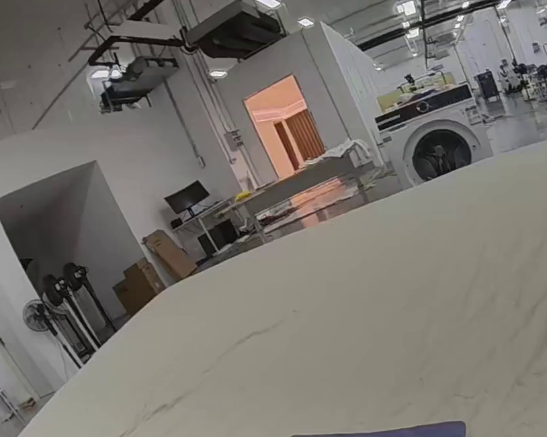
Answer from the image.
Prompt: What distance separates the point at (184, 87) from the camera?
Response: Estimated at 724.8 cm.

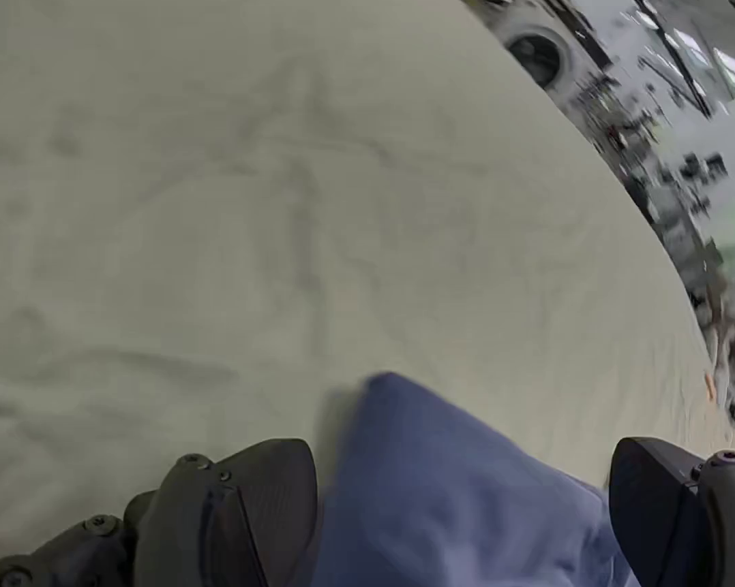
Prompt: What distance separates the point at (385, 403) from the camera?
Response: Estimated at 16.0 cm.

